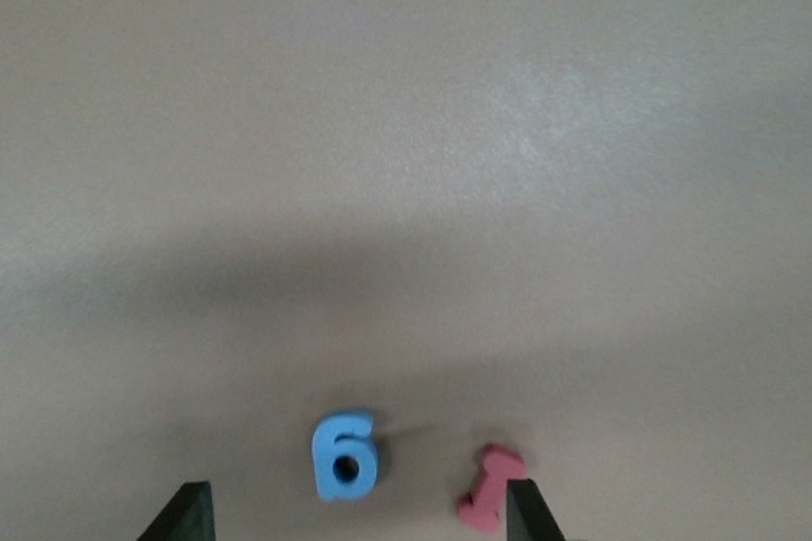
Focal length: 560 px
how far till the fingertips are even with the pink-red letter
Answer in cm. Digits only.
4.8

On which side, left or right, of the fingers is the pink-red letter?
right

